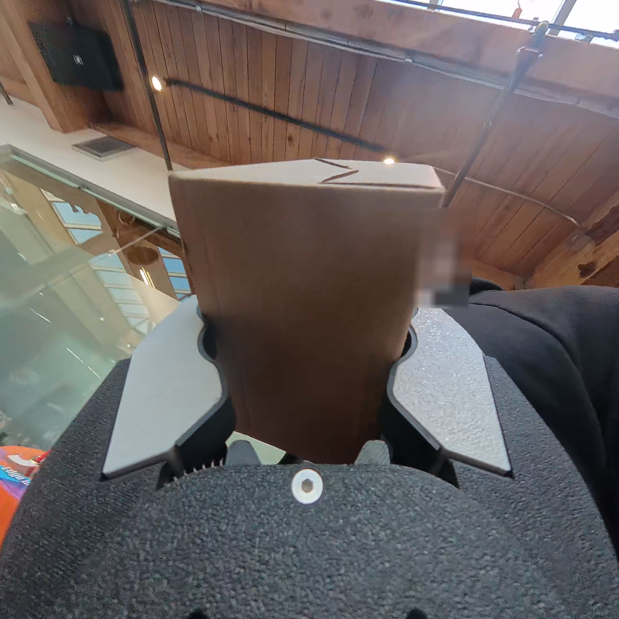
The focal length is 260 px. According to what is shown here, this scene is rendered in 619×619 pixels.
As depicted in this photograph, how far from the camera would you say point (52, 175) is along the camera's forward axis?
7.875ft

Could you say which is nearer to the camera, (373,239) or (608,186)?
(373,239)

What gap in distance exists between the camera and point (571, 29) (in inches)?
51.23

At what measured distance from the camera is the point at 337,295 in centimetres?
8.0

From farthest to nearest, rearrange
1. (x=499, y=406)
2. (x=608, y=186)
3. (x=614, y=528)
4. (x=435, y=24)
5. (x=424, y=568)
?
(x=608, y=186)
(x=435, y=24)
(x=614, y=528)
(x=499, y=406)
(x=424, y=568)

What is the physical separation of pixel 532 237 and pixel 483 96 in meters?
1.027

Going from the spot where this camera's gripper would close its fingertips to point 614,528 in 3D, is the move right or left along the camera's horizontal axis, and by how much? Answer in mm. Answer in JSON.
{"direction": "right", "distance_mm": 212}

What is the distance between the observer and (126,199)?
2190 mm

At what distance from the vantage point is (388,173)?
8.2cm

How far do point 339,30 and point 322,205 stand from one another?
210.9 centimetres

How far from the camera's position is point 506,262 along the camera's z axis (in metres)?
2.122

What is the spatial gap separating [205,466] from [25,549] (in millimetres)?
33

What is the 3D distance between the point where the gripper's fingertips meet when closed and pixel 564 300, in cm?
24.2

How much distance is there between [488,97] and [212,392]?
7.473 ft

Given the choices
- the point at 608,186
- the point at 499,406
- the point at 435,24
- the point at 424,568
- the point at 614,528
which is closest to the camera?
the point at 424,568

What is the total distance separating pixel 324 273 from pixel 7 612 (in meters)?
0.085

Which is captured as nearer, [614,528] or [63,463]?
[63,463]

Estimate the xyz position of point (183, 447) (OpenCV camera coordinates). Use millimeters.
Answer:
(-30, 32, 61)

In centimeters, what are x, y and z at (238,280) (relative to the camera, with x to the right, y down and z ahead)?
(-2.4, -1.0, 8.7)

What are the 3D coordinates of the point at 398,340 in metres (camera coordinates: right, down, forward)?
(0.029, 0.010, 0.083)

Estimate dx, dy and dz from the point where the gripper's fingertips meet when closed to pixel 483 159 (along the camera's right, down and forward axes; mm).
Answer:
(1185, -1014, 1628)

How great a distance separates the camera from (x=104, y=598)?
3.8 centimetres

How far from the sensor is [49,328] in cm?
144.9

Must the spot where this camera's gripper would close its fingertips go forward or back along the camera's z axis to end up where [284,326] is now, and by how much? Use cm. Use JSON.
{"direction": "back", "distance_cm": 5.2}

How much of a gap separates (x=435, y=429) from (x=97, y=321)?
6.332 ft

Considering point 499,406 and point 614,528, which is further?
point 614,528

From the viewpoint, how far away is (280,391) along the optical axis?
0.109m
